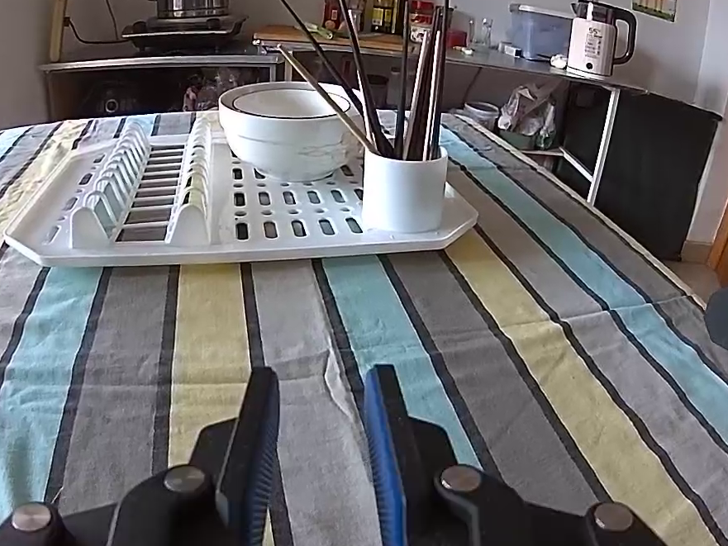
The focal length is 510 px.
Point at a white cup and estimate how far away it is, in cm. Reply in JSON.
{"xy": [402, 191], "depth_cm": 38.6}
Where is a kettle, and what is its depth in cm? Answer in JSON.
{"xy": [595, 30], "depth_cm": 123.6}
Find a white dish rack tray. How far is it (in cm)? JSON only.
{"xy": [135, 198], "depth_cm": 44.7}
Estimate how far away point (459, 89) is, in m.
1.772
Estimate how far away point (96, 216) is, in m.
0.383
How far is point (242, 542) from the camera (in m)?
0.068
